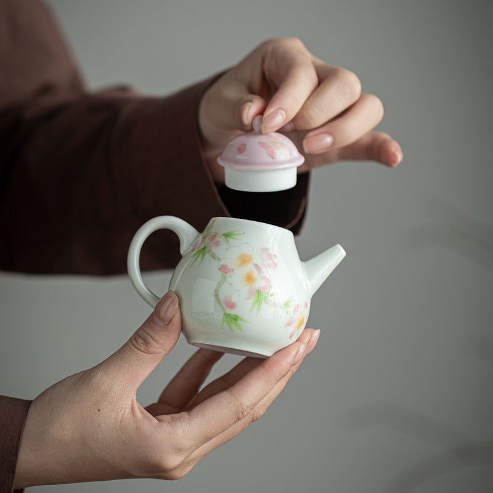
Operator: The white ceramic teapot at [237, 282] — depth?
Options: 0.386 m | 0.131 m | 0.224 m
Robot: 0.386 m
